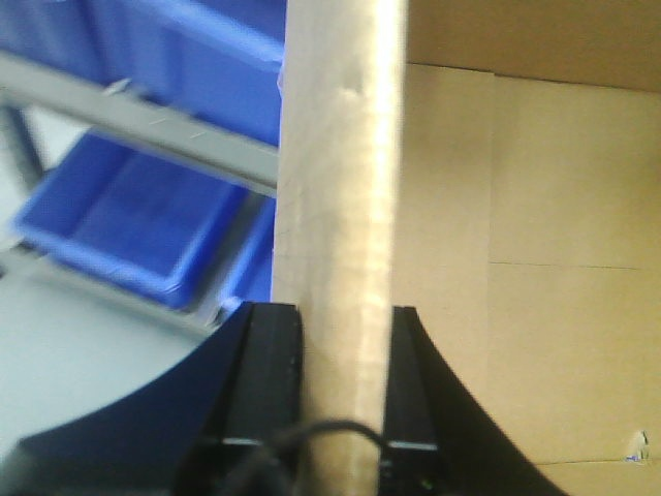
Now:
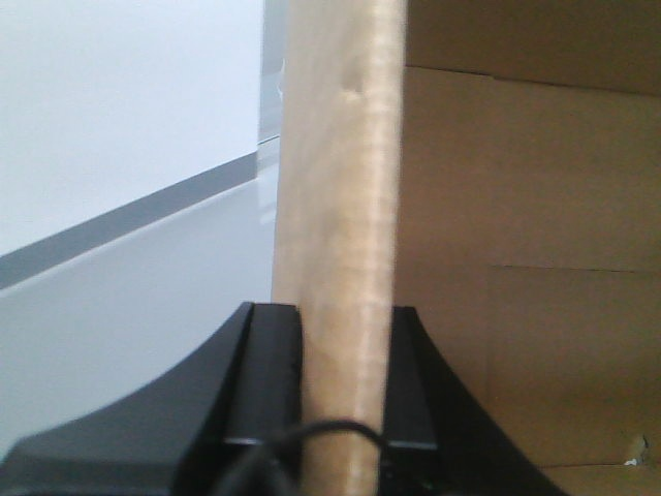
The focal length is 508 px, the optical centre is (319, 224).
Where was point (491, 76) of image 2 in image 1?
[490, 73]
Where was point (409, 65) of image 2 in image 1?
[409, 63]
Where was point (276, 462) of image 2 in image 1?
on the gripper
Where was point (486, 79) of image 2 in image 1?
[486, 75]
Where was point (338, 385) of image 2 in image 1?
moved
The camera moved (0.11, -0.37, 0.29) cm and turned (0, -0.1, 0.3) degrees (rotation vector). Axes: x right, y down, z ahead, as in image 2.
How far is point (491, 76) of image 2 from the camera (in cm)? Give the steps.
Match in image 1: (490, 73)
Lens distortion: small
Without the rotation = (490, 73) rotated by (0, 0.1, -0.3) degrees = (490, 72)
Parallax in y = 72 - 76 = -4 px, too small to triangulate
Depth by eye ≈ 33.6 cm
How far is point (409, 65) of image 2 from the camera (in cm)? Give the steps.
Match in image 1: (409, 63)
Lens distortion: small
Without the rotation = (409, 63) rotated by (0, 0.1, -0.3) degrees = (409, 62)
Parallax in y = 62 - 65 = -3 px, too small to triangulate
Depth by eye ≈ 32.5 cm
